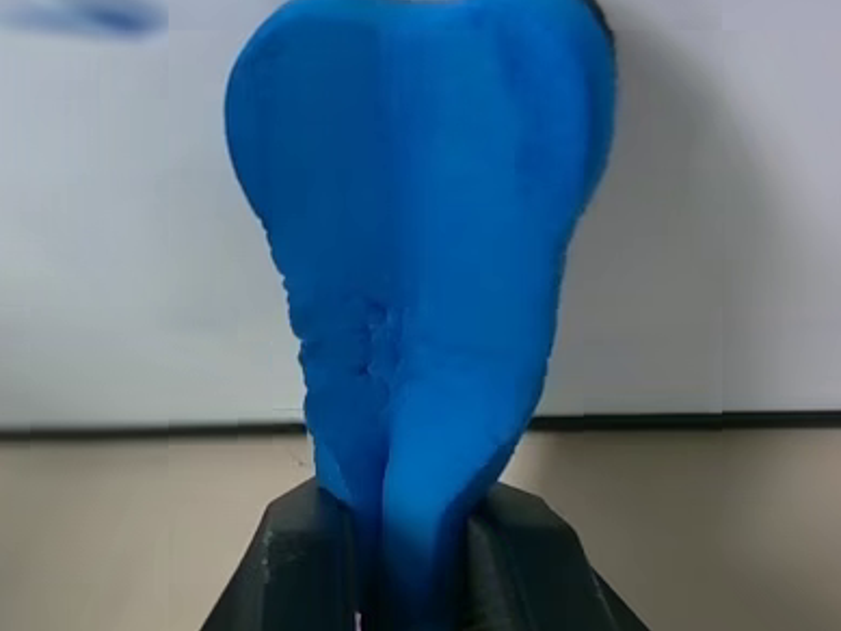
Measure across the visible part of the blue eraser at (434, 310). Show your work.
True size ≈ 6.0 cm
Opposite edges: (414, 3), (456, 618)
Size in the image = √((456 − 414)² + (618 − 3)²) = 616 px
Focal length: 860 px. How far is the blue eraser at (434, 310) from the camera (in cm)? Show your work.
Depth = focal length × true size / size in the image = 860 × 6.0 / 616 = 8.4 cm
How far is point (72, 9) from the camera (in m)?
0.087
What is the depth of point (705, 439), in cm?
14.0
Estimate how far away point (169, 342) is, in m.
0.132
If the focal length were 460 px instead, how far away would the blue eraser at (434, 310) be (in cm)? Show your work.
Depth = focal length × true size / size in the image = 460 × 6.0 / 616 = 4.5 cm
